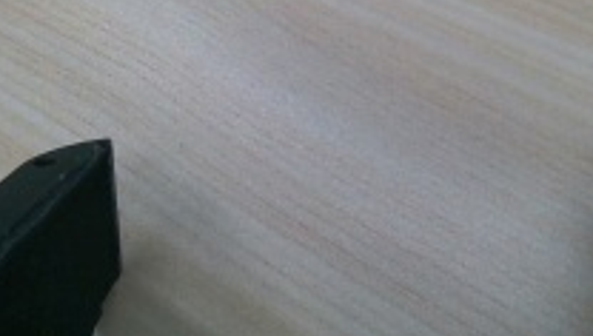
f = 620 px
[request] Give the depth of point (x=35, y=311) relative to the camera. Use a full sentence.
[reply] Seen from the camera, point (x=35, y=311) lies at a depth of 7 cm.
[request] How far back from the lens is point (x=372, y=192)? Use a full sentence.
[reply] From the viewpoint of this photo, point (x=372, y=192) is 11 cm away.
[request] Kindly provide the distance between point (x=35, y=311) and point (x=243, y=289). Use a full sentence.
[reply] As the crow flies, point (x=35, y=311) to point (x=243, y=289) is 4 cm.
